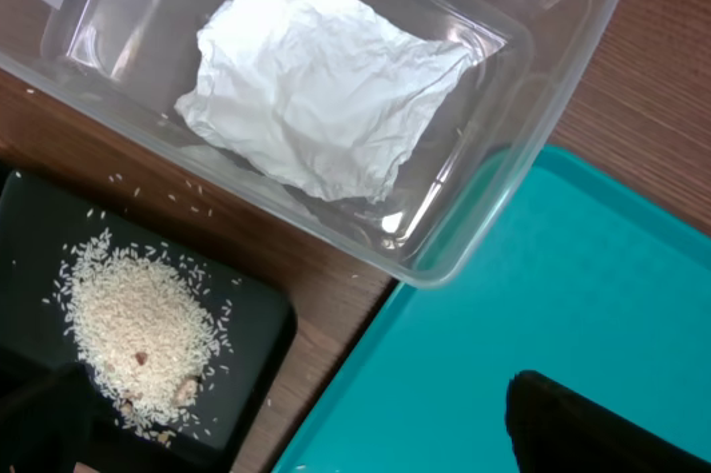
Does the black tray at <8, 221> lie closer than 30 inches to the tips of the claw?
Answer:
yes
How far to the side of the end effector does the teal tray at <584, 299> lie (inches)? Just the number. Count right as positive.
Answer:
+8.2
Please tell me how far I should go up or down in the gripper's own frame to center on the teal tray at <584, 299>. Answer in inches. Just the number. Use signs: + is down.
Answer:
+4.4
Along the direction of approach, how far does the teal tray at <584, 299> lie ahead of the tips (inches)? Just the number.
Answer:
7.7
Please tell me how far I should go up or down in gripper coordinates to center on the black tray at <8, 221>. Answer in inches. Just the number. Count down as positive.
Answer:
+2.8
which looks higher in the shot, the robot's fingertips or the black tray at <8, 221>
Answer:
the black tray at <8, 221>
